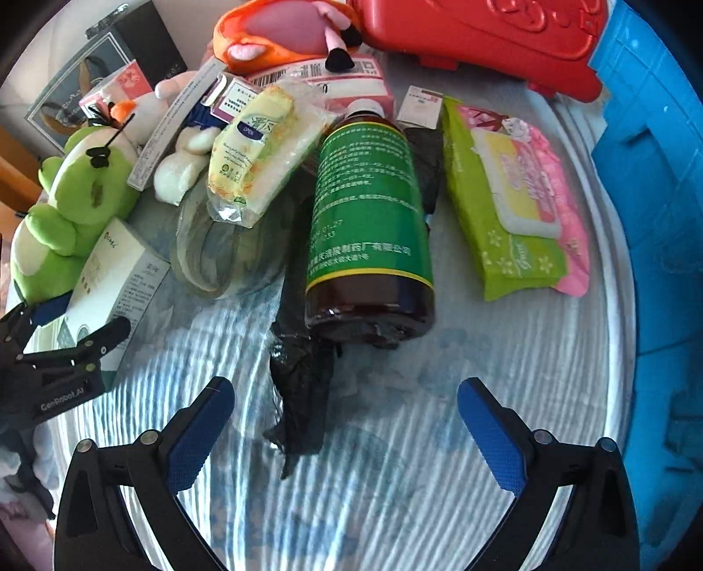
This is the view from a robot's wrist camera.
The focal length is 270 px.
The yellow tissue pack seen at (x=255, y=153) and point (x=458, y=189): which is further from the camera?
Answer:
Point (x=458, y=189) lies farther out.
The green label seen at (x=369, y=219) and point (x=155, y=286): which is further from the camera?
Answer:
Point (x=155, y=286) lies farther out.
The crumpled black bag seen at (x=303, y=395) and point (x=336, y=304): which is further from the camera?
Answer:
The crumpled black bag seen at (x=303, y=395) lies farther out.
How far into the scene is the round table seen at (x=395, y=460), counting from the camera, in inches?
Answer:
Roughly 5.5in from the viewpoint.
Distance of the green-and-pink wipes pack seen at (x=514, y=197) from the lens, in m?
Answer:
Somewhere near 0.142m.
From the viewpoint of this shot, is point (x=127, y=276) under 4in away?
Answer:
no
